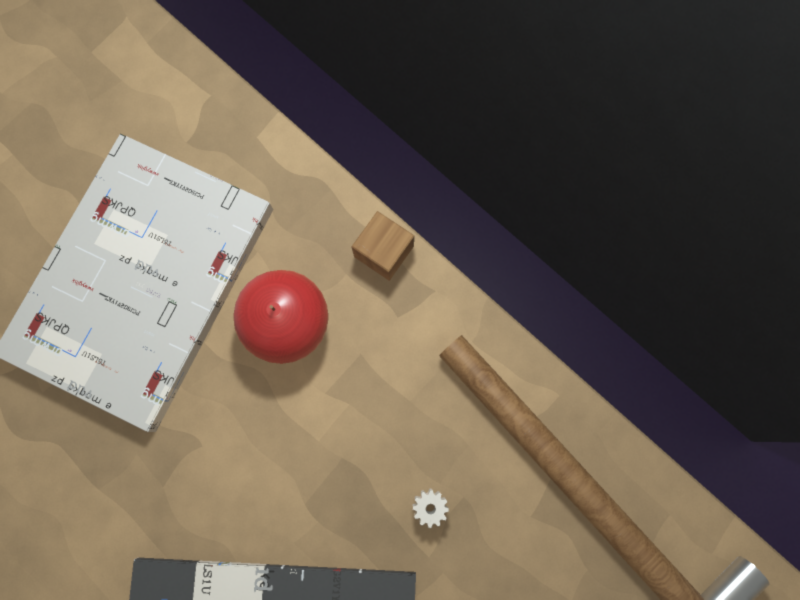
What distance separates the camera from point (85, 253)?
1.914 ft

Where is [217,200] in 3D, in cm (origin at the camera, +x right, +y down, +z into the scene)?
(-15.0, -8.2, 59.1)

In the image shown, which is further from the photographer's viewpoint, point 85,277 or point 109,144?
point 109,144

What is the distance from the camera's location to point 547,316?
1537 millimetres

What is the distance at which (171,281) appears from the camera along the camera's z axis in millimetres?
579

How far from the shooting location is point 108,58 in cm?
63.6

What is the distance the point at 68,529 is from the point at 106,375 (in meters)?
0.124

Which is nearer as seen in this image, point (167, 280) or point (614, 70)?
point (167, 280)

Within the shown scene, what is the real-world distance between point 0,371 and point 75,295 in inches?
3.54

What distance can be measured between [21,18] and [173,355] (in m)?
0.345

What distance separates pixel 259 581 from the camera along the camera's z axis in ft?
1.788

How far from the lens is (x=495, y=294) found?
5.073 feet

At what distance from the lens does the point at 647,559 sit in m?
0.532

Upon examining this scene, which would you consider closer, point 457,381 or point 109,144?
point 457,381

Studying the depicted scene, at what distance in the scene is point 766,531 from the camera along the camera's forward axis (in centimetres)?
145.3

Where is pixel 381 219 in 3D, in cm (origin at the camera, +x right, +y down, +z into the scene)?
(-1.5, -6.4, 57.0)

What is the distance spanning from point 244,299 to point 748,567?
42.3 cm
